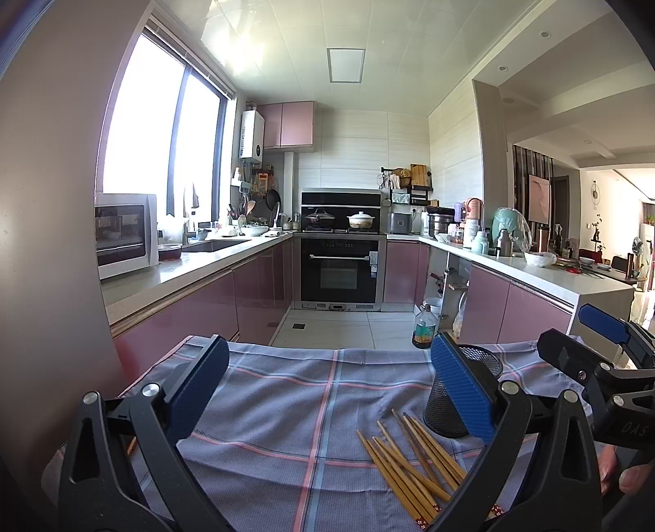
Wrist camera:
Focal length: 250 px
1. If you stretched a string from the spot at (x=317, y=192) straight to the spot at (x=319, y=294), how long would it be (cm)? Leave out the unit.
114.4
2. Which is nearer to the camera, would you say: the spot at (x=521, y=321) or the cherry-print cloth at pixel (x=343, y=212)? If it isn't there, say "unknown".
unknown
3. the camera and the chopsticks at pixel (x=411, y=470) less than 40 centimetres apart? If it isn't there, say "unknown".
yep
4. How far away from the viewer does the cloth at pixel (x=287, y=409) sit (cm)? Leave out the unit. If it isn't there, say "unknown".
29.4
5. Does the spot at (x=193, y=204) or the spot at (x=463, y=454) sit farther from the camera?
spot at (x=193, y=204)
